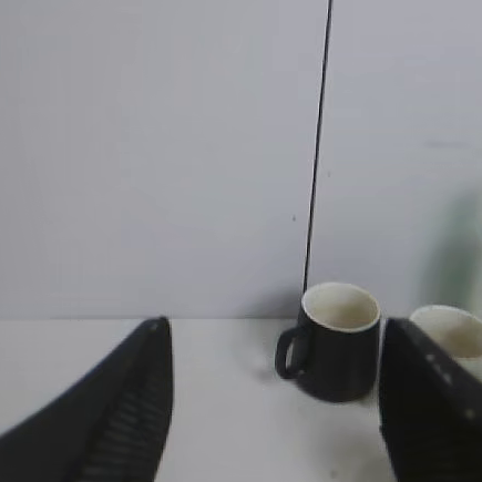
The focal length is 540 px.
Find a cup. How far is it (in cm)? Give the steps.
Location: (332, 341)
Edge pixels: (321, 399), (337, 282)
Span in pixels = sqrt((337 - 321)**2 + (399 - 282)**2) = 118 px
Physical span ~ 12.3 cm
Depth = focal length * physical span / span in pixels = 540 * 12.3 / 118 = 56.3 cm
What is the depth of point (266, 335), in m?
0.650
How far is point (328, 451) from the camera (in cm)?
50.5
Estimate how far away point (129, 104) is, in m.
0.557
